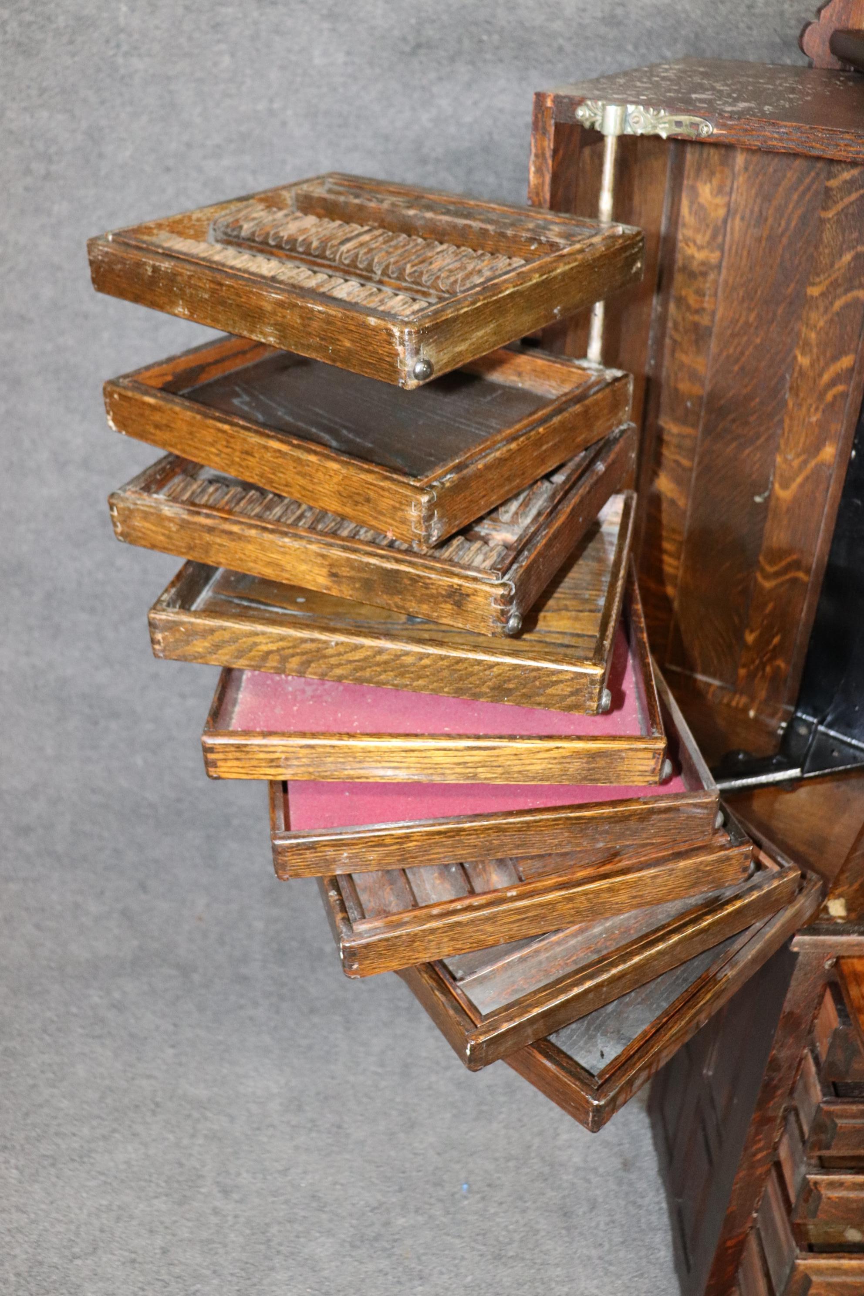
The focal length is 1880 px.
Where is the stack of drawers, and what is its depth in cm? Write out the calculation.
Position in the image: (440, 616)
Endpoints: (266, 194), (629, 1095)
Size in pixels = sqrt((629 - 266)^2 + (1095 - 194)^2) = 971 px
Actual size: about 61.8 cm
Depth = focal length * actual size / size in pixels = 1880 * 61.8 / 971 = 119.7 cm
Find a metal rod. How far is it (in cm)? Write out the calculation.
Position in the image: (605, 213)
Endpoints: (595, 363), (613, 104)
Size in pixels = sqrt((613 - 595)^2 + (363 - 104)^2) = 260 px
Actual size: about 17.7 cm
Depth = focal length * actual size / size in pixels = 1880 * 17.7 / 260 = 128.0 cm
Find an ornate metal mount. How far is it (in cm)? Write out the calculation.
Position in the image: (642, 121)
Endpoints: (577, 112), (713, 130)
Size in pixels = sqrt((713 - 577)^2 + (130 - 112)^2) = 137 px
Actual size: about 8.9 cm
Depth = focal length * actual size / size in pixels = 1880 * 8.9 / 137 = 122.1 cm
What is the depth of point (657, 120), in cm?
121.5
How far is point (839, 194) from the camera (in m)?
1.236
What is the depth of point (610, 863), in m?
1.204
